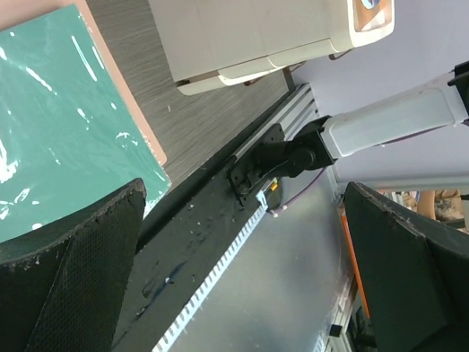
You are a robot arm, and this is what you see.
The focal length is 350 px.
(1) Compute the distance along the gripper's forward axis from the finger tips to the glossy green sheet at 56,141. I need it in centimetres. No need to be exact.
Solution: Approximately 13 cm.
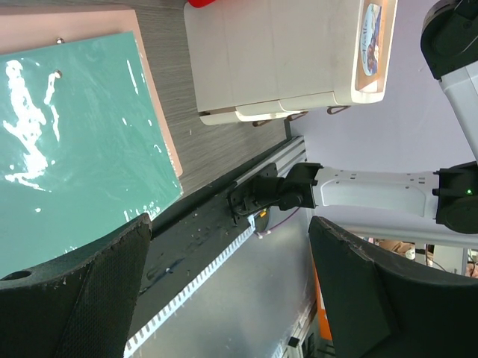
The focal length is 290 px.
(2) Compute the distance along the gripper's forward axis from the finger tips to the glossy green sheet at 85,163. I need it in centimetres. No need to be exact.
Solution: Approximately 14 cm.
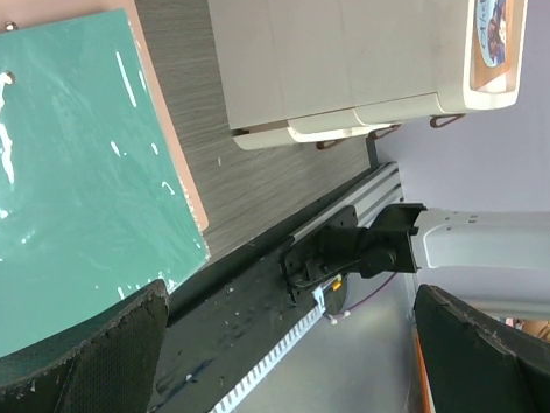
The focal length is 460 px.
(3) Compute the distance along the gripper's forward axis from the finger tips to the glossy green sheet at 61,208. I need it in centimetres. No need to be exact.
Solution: Approximately 14 cm.
